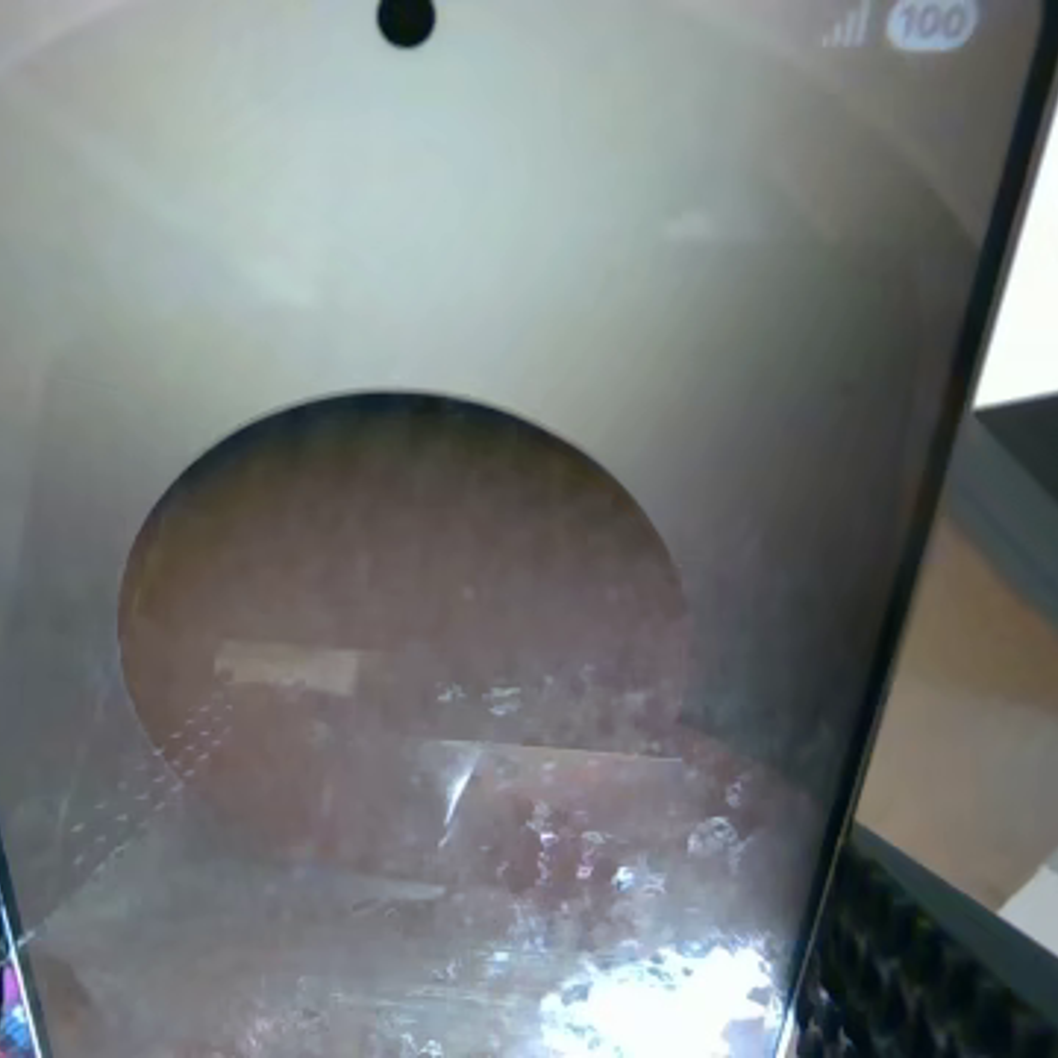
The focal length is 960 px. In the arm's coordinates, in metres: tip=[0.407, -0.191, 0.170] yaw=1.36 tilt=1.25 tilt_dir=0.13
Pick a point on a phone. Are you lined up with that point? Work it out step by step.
Phone: at (430, 318)
Where the gripper would land if lowered straight down: (396, 868)
Offset right in the picture ≈ 0.036 m
Offset up in the picture ≈ 0.027 m
Picture right, in the arm's axes = (cos(yaw), sin(yaw)) = (cos(1.36), sin(1.36)) = (0.209, 0.978)
Picture up, in the arm's axes = (-sin(yaw), cos(yaw)) = (-0.978, 0.209)
Move = offset right × picture right + offset up × picture up = 0.036 × (0.209, 0.978) + 0.027 × (-0.978, 0.209) = (-0.019, 0.041) m
Target = tip + move = (0.407, -0.191) + (-0.019, 0.041) = (0.388, -0.150) m
Length of the move = √((-0.019)² + 0.041²) = 0.045 m
Lined up (within 0.02 m)? 0.045 ≥ 0.02, so no
